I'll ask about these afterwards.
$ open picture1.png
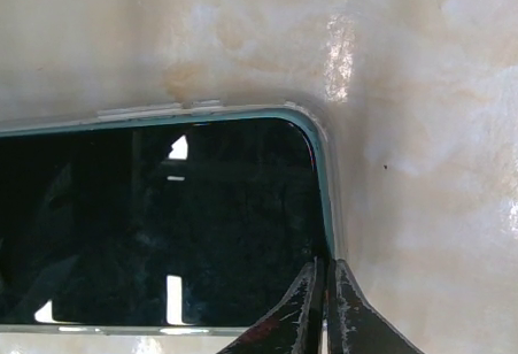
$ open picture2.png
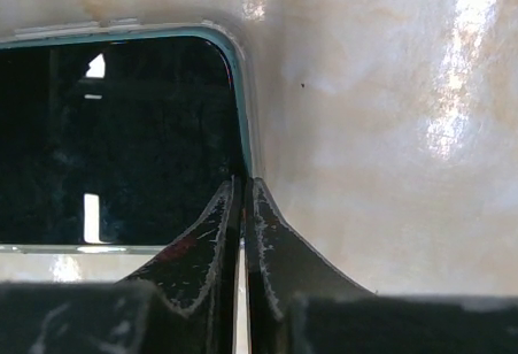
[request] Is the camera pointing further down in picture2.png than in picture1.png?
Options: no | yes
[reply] yes
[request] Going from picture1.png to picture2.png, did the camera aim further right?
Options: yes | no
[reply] yes
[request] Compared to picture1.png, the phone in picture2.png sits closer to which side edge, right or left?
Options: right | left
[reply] left
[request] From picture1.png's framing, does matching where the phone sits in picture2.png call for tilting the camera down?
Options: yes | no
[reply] yes
